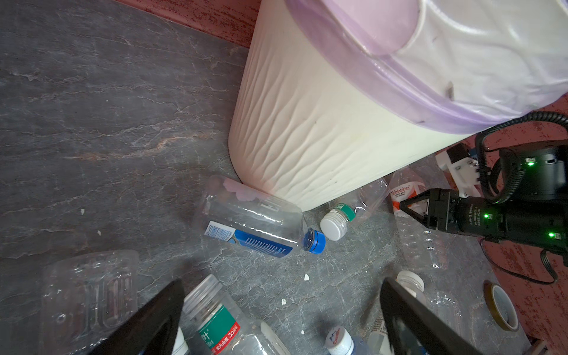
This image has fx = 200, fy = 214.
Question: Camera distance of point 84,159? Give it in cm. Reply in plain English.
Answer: The distance from the camera to point 84,159 is 23.9 centimetres.

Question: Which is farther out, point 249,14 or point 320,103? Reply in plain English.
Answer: When point 249,14 and point 320,103 are compared by camera distance, the farther is point 249,14.

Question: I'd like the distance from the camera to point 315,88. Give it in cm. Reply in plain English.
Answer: In this image, the depth of point 315,88 is roughly 15.1 centimetres.

